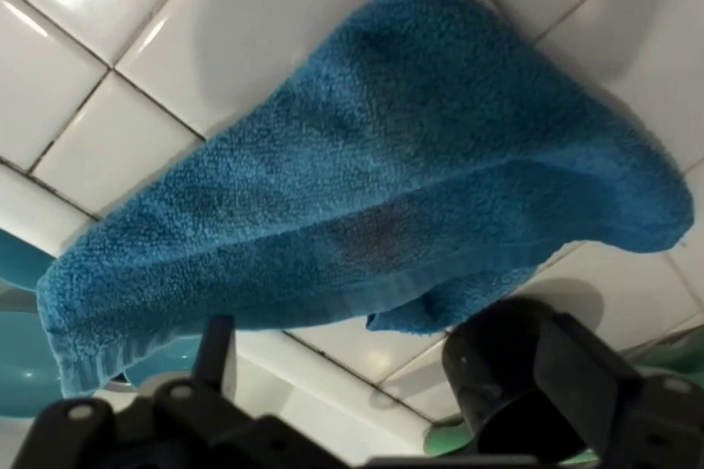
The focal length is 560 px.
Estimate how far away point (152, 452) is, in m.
0.112
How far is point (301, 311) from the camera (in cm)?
25.1
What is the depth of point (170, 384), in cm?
11.6
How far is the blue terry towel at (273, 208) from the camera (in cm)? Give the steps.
True span ~ 23.3 cm
Edge pixels: (37, 293), (588, 96)
Span in pixels = sqrt((588 - 37)**2 + (293 - 96)**2) = 585 px
Distance from the camera = focal length * true span / span in pixels = 560 * 23.3 / 585 = 22.3 cm
